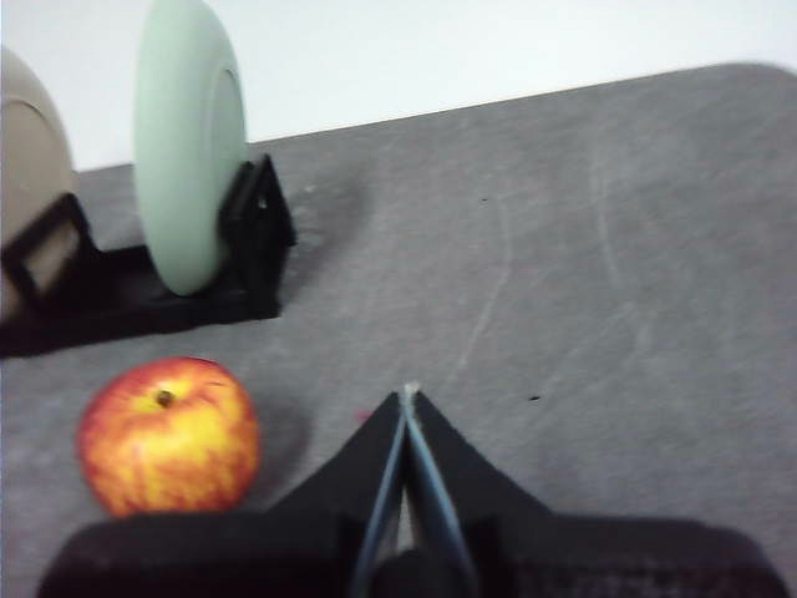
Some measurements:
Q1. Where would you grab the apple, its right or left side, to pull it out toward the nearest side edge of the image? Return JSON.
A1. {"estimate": "left"}

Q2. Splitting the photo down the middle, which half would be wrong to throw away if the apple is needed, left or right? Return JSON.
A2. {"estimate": "left"}

